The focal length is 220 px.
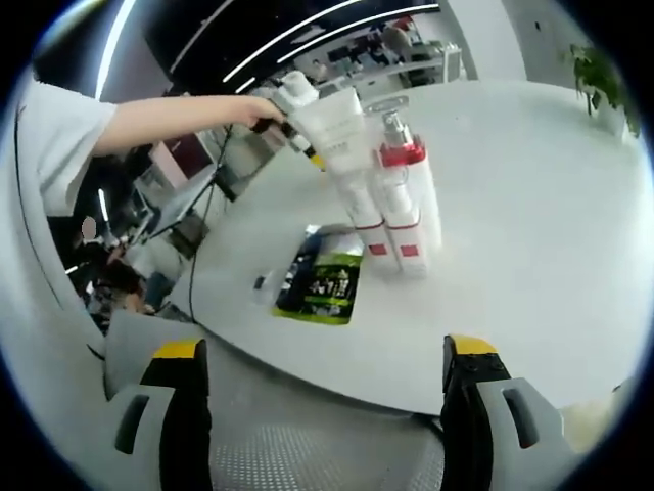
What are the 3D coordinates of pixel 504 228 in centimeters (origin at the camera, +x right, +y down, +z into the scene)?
(21.4, -2.1, 19.1)

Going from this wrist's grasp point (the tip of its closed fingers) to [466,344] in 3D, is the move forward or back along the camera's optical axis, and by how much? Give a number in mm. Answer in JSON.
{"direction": "back", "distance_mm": 44}

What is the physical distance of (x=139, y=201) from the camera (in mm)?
1051

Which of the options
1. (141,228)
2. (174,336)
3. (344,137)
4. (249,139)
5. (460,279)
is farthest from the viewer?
(249,139)

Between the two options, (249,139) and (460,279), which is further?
(249,139)

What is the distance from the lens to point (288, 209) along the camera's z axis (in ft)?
1.516

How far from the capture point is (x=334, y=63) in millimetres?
2988

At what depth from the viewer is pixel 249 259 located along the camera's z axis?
0.404 meters

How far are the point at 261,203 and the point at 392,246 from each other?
1.513ft

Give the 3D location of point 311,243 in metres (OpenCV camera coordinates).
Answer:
(-0.019, -0.004, 0.336)

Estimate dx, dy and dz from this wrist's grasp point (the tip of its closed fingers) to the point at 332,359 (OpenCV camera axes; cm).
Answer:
(-0.2, 6.1, 7.4)

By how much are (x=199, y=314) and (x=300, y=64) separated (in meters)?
4.572

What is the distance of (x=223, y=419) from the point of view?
0.193 metres

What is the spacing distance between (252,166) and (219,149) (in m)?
3.112

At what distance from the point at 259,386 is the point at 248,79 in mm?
4940

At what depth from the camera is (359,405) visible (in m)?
0.159

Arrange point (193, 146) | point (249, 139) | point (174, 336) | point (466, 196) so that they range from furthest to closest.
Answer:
1. point (249, 139)
2. point (193, 146)
3. point (174, 336)
4. point (466, 196)

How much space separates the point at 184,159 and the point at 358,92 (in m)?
2.071

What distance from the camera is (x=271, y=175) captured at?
0.698 meters

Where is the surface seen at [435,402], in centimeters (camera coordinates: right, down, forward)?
(9.3, 12.9, 12.7)

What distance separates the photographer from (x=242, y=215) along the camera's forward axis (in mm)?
578

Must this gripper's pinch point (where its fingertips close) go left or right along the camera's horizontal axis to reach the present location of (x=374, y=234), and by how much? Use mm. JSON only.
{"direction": "right", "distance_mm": 34}

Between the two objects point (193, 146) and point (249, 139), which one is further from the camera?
point (249, 139)

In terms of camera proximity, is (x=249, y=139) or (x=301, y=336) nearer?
(x=301, y=336)

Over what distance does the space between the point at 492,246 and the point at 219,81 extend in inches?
201.30

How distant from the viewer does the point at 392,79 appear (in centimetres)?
178.9

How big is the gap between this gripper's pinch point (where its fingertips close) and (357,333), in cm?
9.2
